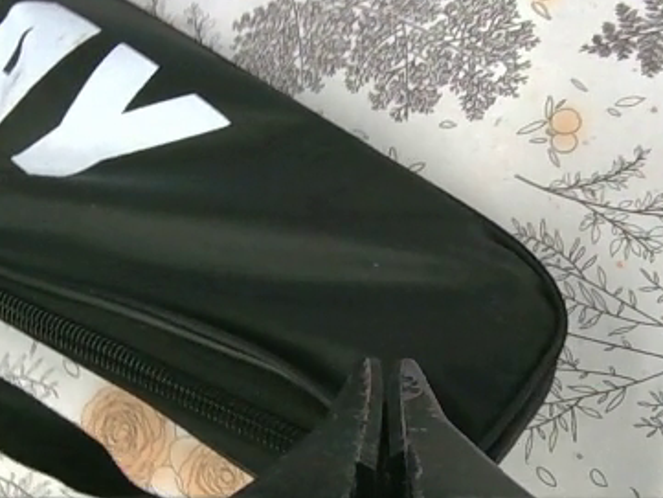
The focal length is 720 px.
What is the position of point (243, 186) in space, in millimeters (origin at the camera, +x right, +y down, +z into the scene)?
(-28, -20, 234)

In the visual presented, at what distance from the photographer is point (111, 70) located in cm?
25.4

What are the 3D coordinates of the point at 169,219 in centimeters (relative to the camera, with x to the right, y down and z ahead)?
(-5.0, -0.9, 23.1)

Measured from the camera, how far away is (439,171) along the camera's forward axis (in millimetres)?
253

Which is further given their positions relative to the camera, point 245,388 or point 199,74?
point 199,74

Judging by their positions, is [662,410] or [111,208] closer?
[662,410]

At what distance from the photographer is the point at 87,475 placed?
0.26m

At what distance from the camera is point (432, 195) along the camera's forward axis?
22.7 centimetres

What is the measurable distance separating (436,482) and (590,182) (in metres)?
0.17

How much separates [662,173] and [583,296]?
0.05m

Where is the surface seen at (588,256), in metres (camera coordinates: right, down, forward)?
(0.083, 0.002, 0.228)

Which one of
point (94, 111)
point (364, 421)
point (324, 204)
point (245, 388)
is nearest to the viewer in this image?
point (364, 421)

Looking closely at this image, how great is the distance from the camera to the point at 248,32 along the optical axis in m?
0.30

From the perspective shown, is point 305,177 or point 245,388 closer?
point 245,388

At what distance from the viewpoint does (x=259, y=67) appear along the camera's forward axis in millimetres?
291

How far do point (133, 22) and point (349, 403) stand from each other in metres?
0.20

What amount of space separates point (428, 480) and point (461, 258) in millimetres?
134

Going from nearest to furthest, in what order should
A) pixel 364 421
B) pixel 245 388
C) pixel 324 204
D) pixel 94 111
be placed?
1. pixel 364 421
2. pixel 245 388
3. pixel 324 204
4. pixel 94 111

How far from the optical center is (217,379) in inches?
8.16

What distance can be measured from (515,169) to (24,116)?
0.17m

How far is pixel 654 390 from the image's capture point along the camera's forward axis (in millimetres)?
210

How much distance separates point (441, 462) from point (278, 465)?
0.069 ft

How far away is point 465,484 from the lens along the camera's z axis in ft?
0.27
